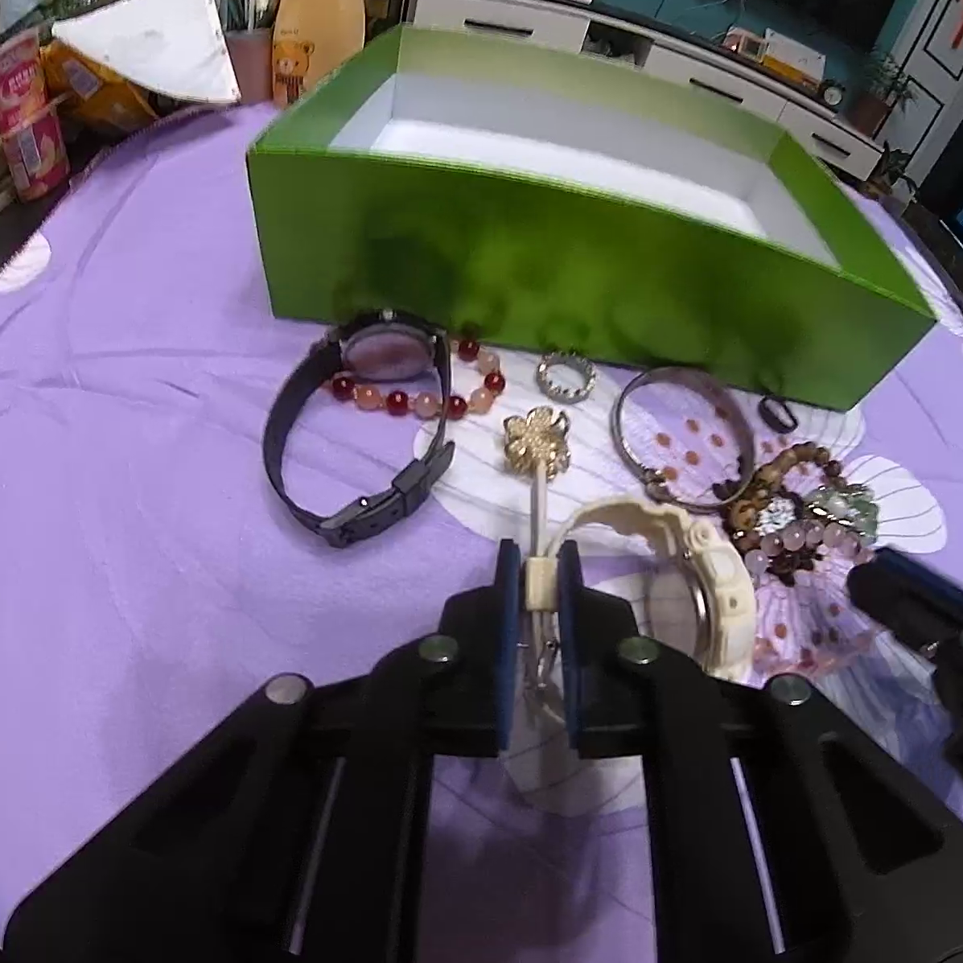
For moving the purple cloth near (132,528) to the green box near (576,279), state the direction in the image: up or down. Up.
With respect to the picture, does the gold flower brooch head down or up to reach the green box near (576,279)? Up.
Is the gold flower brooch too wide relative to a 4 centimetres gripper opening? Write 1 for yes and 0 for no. 0
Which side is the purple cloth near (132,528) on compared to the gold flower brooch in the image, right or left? Left.
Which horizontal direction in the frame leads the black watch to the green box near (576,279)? Right.
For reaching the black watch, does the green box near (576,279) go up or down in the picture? Down.
